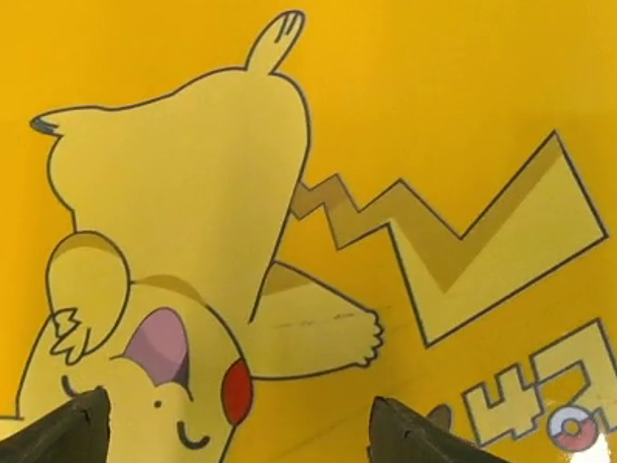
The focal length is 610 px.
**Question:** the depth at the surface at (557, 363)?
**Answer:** about 0.196m

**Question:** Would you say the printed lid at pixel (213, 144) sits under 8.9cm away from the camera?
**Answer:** no

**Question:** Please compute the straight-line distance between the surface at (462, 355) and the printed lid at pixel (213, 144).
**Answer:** about 0.113m

